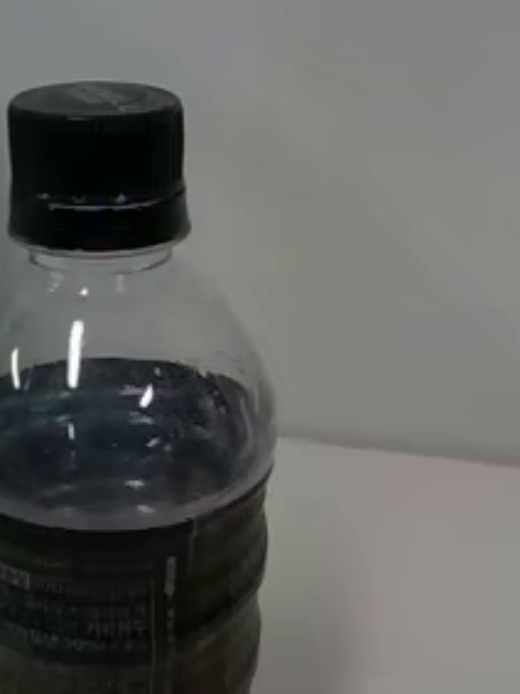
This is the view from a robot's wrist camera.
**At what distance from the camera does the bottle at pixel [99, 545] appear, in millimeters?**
163 mm

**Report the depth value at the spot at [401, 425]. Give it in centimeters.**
41.8 cm

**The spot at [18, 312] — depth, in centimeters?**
17.3 cm

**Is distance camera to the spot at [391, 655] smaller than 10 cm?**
No

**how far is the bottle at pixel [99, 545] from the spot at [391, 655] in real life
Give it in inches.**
6.7 in

